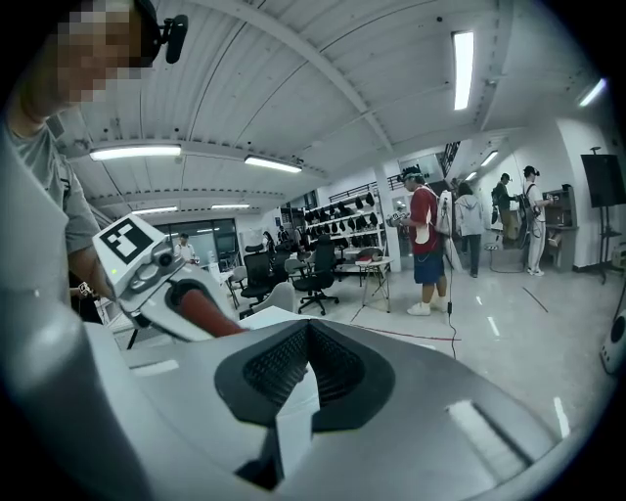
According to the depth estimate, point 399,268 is 3.1 meters from the camera.
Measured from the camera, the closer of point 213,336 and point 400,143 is point 213,336.
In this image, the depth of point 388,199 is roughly 3.0 meters.
